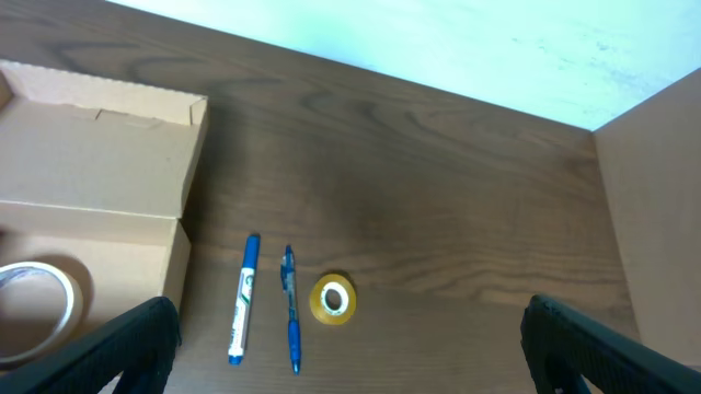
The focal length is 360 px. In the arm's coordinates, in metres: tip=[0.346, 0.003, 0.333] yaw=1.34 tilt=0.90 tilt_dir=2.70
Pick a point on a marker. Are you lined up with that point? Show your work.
Marker: pixel (244, 294)
Spot straight below the gripper: (269, 353)
Error right in the picture ≈ -0.033 m
Error up in the picture ≈ 0.059 m
Picture right, in the arm's axes = (cos(yaw), sin(yaw)) = (cos(1.34), sin(1.34)) = (0.229, 0.973)
Picture up, in the arm's axes = (-sin(yaw), cos(yaw)) = (-0.973, 0.229)
Move = error right · picture right + error up · picture up = -0.033 · (0.229, 0.973) + 0.059 · (-0.973, 0.229) = (-0.065, -0.019) m
New position = tip + move = (0.346, 0.003) + (-0.065, -0.019) = (0.281, -0.016) m
Length of the move = √((-0.065)² + (-0.019)²) = 0.068 m
Lined up (within 0.02 m)? 0.068 ≥ 0.02, so no
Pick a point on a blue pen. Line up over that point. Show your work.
Blue pen: pixel (288, 261)
Spot straight below the gripper: (269, 353)
Error right in the picture ≈ 0.013 m
Error up in the picture ≈ 0.104 m
Picture right, in the arm's axes = (cos(yaw), sin(yaw)) = (cos(1.34), sin(1.34)) = (0.229, 0.973)
Picture up, in the arm's axes = (-sin(yaw), cos(yaw)) = (-0.973, 0.229)
Move = error right · picture right + error up · picture up = 0.013 · (0.229, 0.973) + 0.104 · (-0.973, 0.229) = (-0.098, 0.036) m
New position = tip + move = (0.346, 0.003) + (-0.098, 0.036) = (0.248, 0.039) m
Length of the move = √((-0.098)² + 0.036²) = 0.104 m
Lined up to begin with (within 0.02 m)? 0.104 ≥ 0.02, so no
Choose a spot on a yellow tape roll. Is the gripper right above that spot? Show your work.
Yellow tape roll: pixel (330, 315)
Spot straight below the gripper: (269, 353)
Error right in the picture ≈ 0.065 m
Error up in the picture ≈ 0.041 m
Picture right, in the arm's axes = (cos(yaw), sin(yaw)) = (cos(1.34), sin(1.34)) = (0.229, 0.973)
Picture up, in the arm's axes = (-sin(yaw), cos(yaw)) = (-0.973, 0.229)
Move = error right · picture right + error up · picture up = 0.065 · (0.229, 0.973) + 0.041 · (-0.973, 0.229) = (-0.025, 0.073) m
New position = tip + move = (0.346, 0.003) + (-0.025, 0.073) = (0.321, 0.076) m
Length of the move = √((-0.025)² + 0.073²) = 0.077 m
Lined up (within 0.02 m)? 0.077 ≥ 0.02, so no
